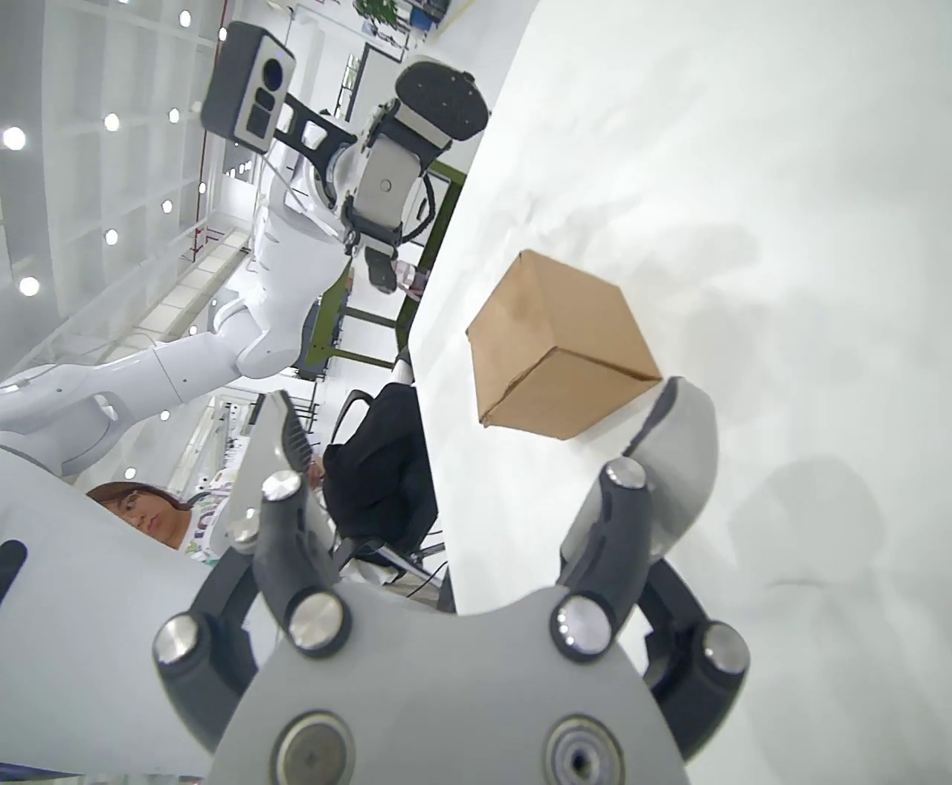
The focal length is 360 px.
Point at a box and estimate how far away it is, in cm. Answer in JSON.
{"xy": [560, 350], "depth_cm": 17.8}
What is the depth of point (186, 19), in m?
4.542
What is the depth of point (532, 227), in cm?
37.6
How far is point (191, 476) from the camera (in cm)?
499.1
